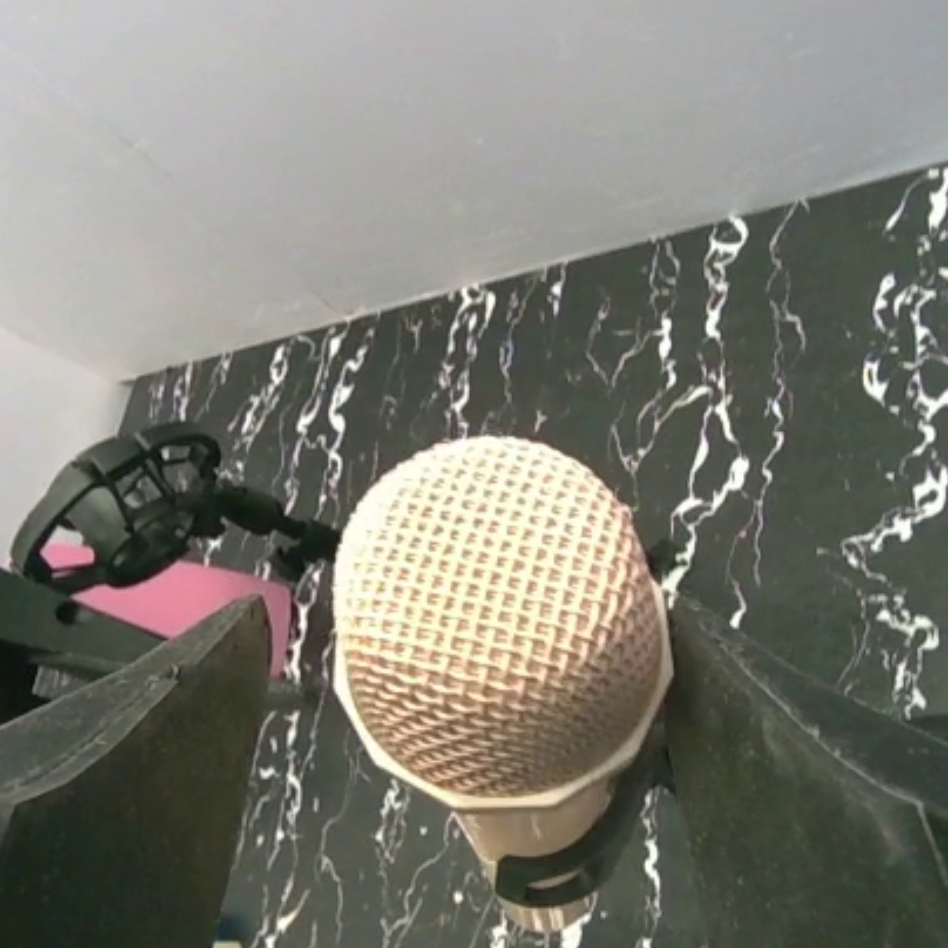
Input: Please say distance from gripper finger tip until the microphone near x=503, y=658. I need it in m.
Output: 0.037 metres.
